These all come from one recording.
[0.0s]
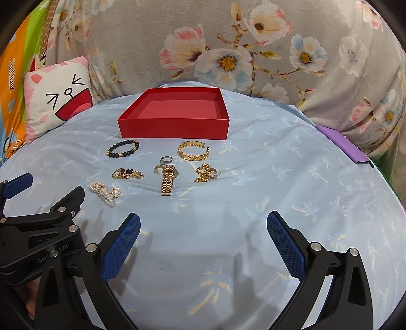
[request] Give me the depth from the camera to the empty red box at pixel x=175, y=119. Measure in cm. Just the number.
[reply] 29.5
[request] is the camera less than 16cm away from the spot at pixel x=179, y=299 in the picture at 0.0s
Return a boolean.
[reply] true
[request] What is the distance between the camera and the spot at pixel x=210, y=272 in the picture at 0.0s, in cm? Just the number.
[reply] 12.5
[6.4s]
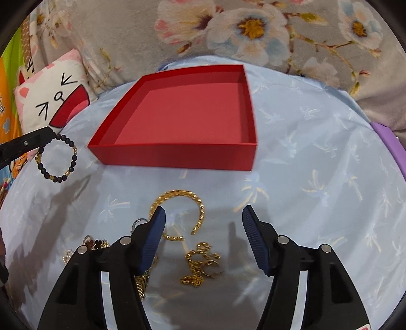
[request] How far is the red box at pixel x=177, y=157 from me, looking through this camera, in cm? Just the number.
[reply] 18.3
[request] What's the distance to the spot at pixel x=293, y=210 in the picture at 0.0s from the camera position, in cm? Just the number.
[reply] 18.8
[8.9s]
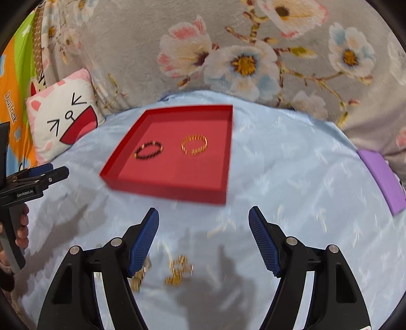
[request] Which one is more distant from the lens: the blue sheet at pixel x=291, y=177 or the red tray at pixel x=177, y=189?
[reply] blue sheet
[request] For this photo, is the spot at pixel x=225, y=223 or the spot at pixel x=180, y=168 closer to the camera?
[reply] spot at pixel x=225, y=223
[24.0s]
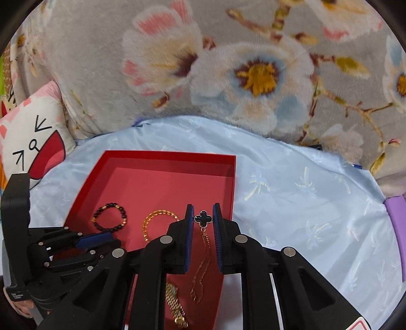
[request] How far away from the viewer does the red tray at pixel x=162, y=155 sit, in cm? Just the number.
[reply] 24.1
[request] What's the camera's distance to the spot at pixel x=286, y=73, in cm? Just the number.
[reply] 17.8
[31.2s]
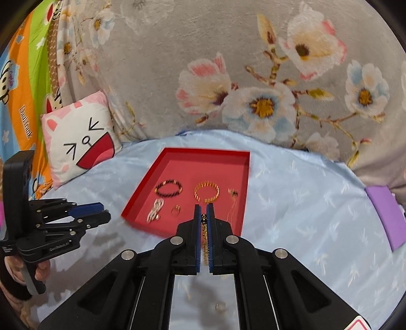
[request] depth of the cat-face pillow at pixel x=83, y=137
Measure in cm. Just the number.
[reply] 47.7
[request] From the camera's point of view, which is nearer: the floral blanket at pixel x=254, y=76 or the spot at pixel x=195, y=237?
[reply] spot at pixel x=195, y=237
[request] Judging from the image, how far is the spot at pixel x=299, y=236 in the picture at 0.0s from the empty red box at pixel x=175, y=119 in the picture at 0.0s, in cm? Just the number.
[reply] 28.4
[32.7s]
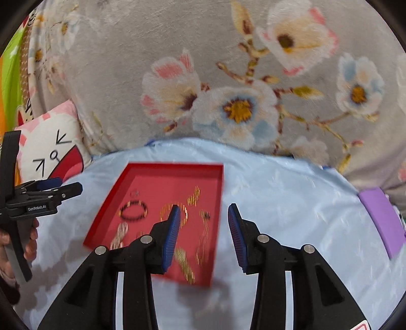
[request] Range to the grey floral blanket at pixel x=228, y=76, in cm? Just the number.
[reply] 28.2
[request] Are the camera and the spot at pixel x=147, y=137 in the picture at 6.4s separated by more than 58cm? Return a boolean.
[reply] false
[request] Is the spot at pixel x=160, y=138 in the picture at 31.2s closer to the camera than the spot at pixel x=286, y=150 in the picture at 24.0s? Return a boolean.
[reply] false
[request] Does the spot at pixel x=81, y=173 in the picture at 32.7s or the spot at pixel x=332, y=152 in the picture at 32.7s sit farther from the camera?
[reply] spot at pixel x=81, y=173 in the picture at 32.7s
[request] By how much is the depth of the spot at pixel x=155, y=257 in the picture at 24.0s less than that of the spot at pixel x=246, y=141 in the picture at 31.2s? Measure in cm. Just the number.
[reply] 38.6
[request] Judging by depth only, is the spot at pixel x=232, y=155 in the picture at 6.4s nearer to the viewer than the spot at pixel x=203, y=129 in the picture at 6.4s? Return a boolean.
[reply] true
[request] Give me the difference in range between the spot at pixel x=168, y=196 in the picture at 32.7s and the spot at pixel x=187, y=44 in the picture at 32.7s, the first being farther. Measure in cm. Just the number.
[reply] 9.9
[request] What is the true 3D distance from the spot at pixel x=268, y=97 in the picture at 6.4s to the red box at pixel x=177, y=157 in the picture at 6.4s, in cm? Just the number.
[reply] 23.1
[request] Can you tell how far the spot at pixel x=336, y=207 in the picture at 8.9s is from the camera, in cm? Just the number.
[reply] 21.4
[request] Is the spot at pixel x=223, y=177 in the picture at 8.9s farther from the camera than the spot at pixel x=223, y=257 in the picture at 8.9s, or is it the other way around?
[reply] spot at pixel x=223, y=177 in the picture at 8.9s
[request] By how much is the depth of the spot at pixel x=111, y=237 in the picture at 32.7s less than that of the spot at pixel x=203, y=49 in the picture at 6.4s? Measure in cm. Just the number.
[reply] 7.2
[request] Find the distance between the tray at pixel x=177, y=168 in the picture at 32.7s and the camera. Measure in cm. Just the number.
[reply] 36.1
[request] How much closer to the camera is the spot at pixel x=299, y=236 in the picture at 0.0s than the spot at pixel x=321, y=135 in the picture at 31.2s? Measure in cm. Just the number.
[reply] 28.0
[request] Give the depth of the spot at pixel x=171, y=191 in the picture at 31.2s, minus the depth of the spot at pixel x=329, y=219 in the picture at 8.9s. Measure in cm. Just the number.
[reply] 18.1
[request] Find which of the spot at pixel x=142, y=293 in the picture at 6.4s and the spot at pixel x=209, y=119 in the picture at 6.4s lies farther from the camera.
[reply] spot at pixel x=209, y=119 in the picture at 6.4s
